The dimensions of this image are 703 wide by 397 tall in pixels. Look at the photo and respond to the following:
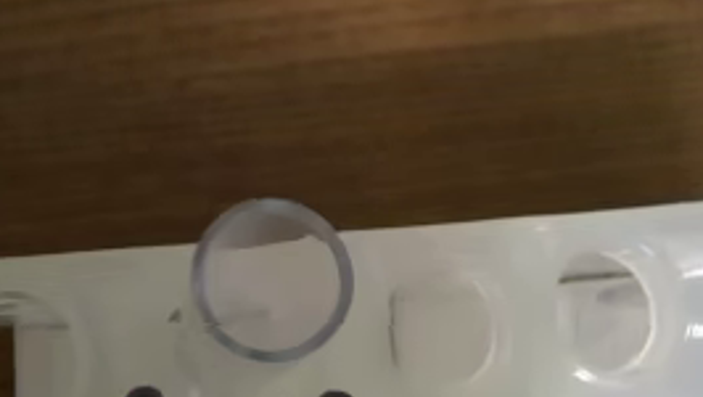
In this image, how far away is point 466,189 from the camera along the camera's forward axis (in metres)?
0.23

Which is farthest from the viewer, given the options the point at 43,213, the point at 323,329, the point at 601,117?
the point at 601,117

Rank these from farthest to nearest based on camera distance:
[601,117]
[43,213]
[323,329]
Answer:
[601,117] → [43,213] → [323,329]

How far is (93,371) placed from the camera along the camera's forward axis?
11.1 centimetres

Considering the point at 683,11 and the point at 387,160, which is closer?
the point at 387,160

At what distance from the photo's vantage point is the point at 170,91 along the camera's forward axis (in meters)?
0.22

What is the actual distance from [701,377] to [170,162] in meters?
0.13

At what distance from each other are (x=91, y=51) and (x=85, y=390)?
132 mm

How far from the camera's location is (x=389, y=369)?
0.12m

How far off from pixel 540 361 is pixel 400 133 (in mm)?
113

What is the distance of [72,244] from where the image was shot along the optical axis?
0.21 meters

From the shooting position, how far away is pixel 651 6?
0.26 meters

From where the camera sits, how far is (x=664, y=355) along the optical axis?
13.0cm

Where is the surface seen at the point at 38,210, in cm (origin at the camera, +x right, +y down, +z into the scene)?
(-7.9, 0.3, 20.9)

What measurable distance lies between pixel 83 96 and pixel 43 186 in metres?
0.03

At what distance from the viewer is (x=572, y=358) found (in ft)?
0.42

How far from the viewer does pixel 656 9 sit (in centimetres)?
25.5

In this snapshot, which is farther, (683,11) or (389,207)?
(683,11)

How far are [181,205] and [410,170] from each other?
61 mm

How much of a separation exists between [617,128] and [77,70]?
14.7 centimetres

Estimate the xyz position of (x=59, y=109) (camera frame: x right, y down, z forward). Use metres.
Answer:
(-0.076, -0.023, 0.215)

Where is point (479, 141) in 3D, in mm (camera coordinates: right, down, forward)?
(33, -16, 235)

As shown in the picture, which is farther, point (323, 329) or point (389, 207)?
point (389, 207)
